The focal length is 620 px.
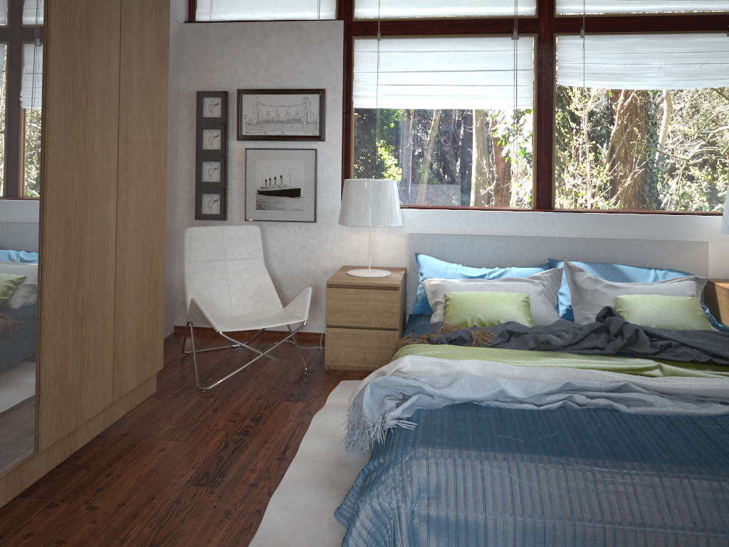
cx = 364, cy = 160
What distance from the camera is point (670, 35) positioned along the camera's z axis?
4083 mm

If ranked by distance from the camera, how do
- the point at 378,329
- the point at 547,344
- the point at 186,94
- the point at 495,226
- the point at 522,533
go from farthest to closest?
the point at 186,94 > the point at 495,226 > the point at 378,329 > the point at 547,344 > the point at 522,533

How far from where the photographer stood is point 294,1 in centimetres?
443

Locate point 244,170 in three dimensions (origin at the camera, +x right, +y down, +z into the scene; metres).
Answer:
(-0.84, 0.07, 4.33)

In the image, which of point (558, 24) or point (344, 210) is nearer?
point (344, 210)

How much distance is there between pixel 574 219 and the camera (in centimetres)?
403

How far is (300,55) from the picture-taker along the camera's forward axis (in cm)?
430

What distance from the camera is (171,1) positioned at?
4.27 meters

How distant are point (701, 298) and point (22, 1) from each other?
13.0 feet

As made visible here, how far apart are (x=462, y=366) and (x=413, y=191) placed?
1.96m

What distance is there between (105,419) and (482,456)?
1509 millimetres

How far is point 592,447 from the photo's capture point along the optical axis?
1950mm

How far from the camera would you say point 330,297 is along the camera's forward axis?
3.59 meters

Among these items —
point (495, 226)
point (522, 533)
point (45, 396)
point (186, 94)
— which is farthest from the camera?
point (186, 94)

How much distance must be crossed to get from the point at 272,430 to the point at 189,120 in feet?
7.74

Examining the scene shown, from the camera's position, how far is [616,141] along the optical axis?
4139mm

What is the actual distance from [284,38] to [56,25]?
7.61ft

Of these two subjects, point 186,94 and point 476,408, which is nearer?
point 476,408

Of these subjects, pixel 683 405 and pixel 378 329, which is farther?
pixel 378 329

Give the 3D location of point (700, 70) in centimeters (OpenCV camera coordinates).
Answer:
(218, -58, 403)

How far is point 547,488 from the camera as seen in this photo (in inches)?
70.1

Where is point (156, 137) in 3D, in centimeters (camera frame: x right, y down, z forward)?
(-94, -10, 279)

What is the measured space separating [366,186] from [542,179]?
1271 millimetres
